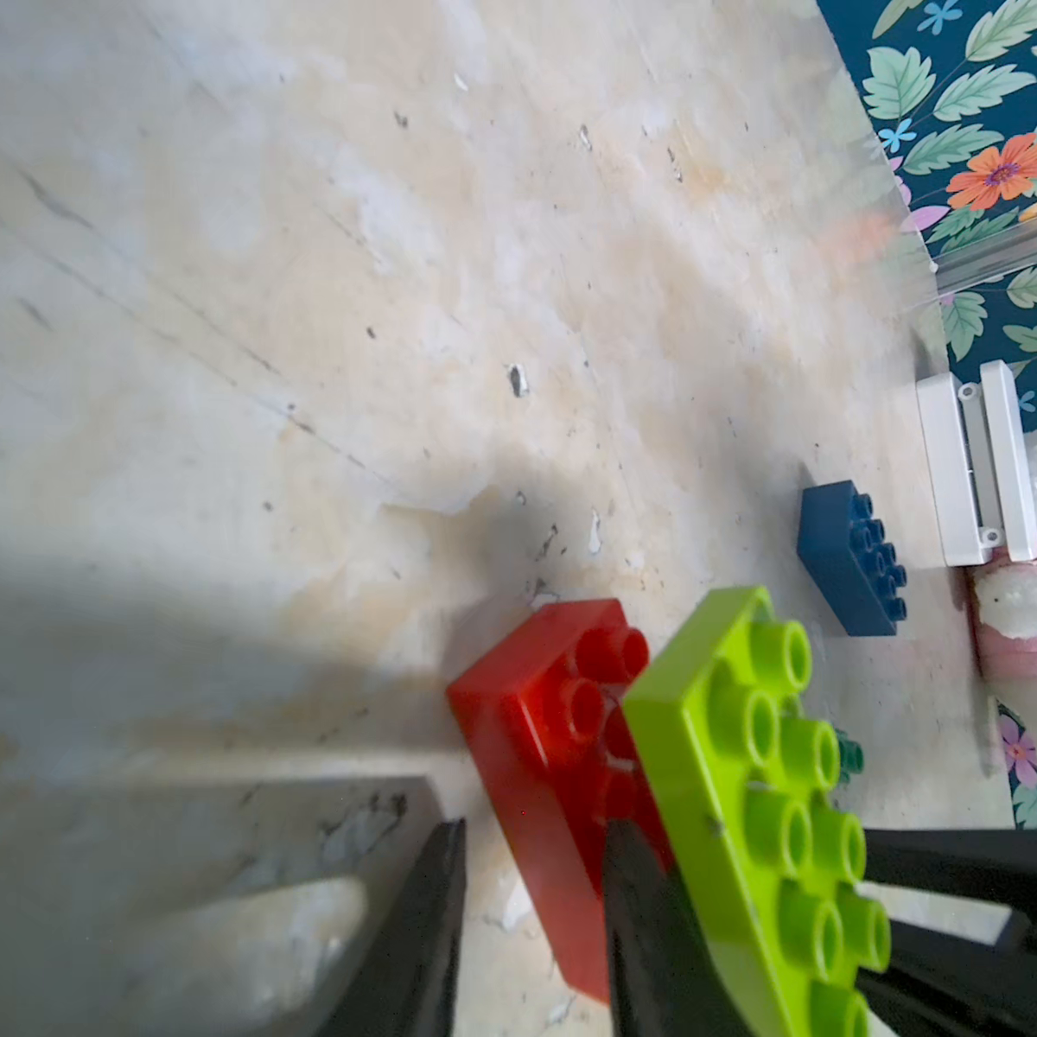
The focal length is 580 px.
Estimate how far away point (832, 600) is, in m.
0.231
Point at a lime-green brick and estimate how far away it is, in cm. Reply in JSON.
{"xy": [739, 761], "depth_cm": 7.2}
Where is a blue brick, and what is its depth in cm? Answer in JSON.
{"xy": [849, 556], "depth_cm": 21.0}
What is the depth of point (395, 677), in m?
0.093
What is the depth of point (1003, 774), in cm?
44.9
